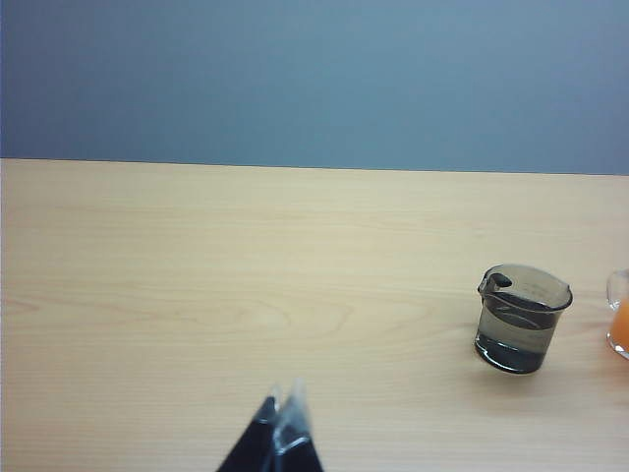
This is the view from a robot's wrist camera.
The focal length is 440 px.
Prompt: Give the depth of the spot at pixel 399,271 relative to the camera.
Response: Approx. 44.7 centimeters.

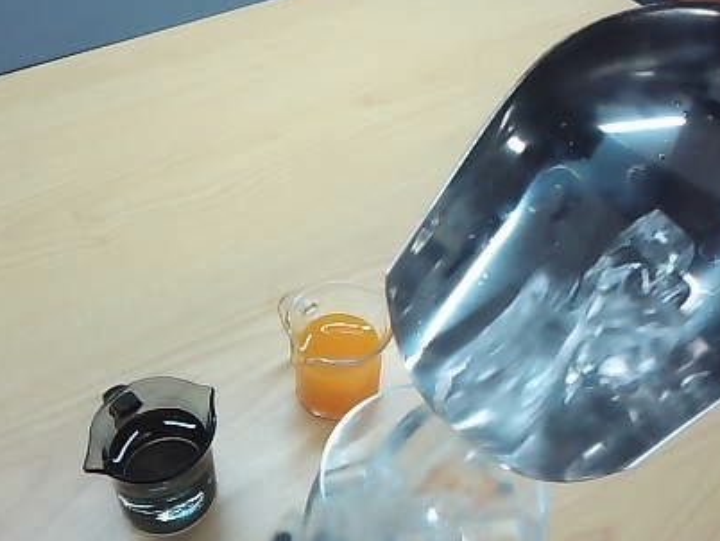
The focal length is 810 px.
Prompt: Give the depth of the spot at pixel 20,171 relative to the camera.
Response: Approx. 61.5 centimeters.

